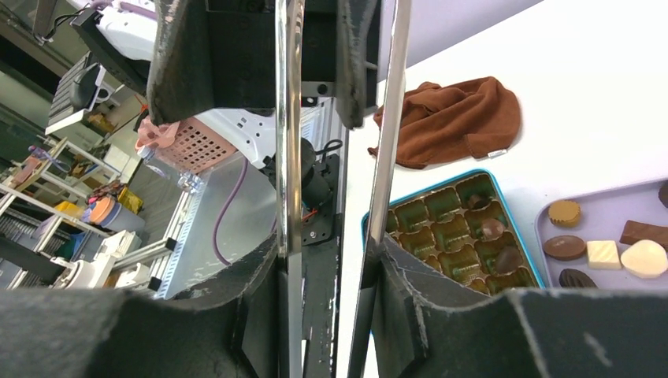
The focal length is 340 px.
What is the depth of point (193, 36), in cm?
15.1
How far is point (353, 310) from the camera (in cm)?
47.2
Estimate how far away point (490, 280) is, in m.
0.36
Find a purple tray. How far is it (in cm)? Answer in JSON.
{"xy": [613, 206], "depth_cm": 35.9}
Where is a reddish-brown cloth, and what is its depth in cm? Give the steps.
Pixel: (460, 117)
Endpoints: (454, 84), (460, 158)
Span in the image = sqrt((460 - 454)**2 + (158 - 84)**2) = 74 px
Physical span ~ 11.8 cm
Distance from the camera = focal length * physical span / span in the image = 340 * 11.8 / 74 = 54.2 cm
